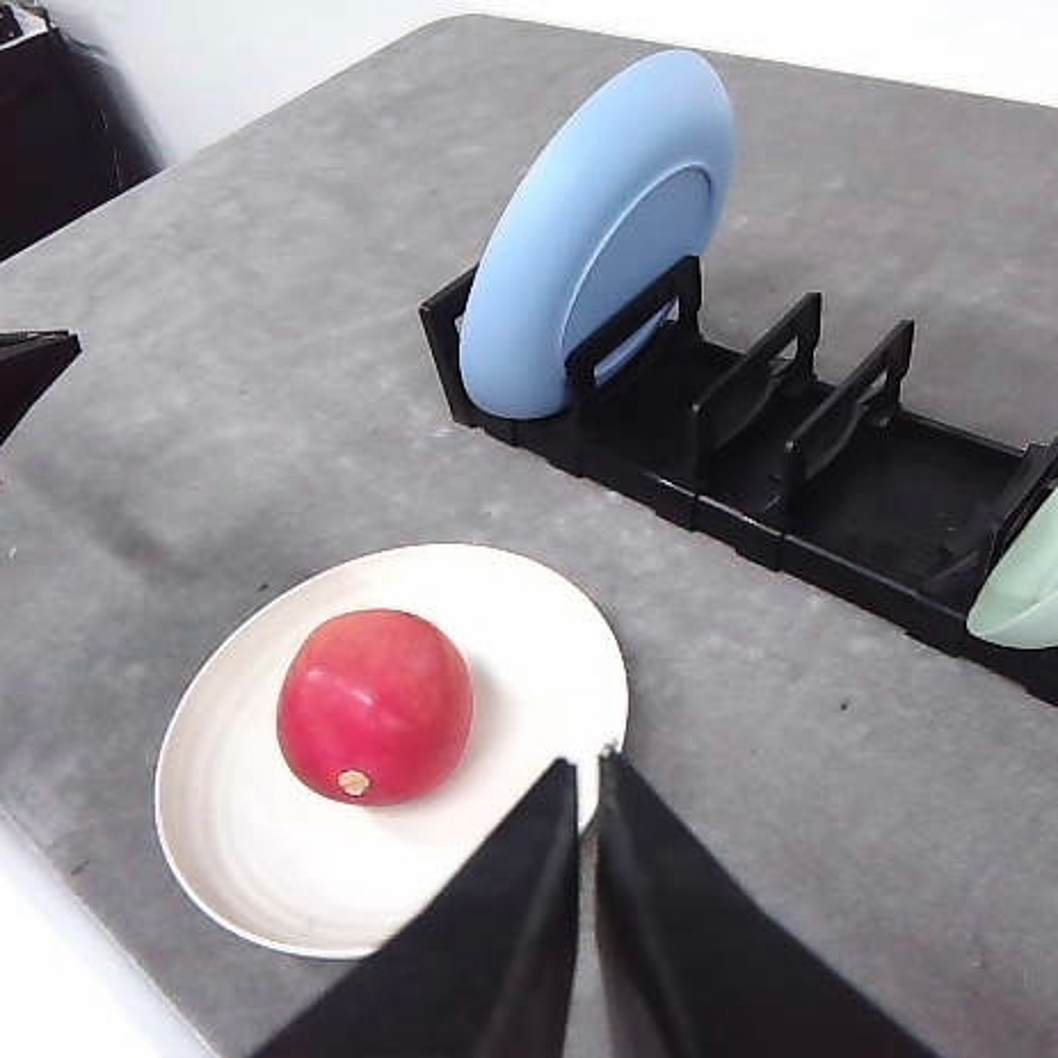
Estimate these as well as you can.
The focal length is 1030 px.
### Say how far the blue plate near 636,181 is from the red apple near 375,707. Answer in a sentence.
In the real scene, the blue plate near 636,181 and the red apple near 375,707 are separated by 0.252 m, point to point.

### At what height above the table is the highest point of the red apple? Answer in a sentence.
The top of the red apple is 0.079 m above the table.

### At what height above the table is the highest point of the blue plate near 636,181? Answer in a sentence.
The top of the blue plate near 636,181 is 0.188 m above the table.

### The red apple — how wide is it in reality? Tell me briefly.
Edge to edge, the red apple spans 0.076 m.

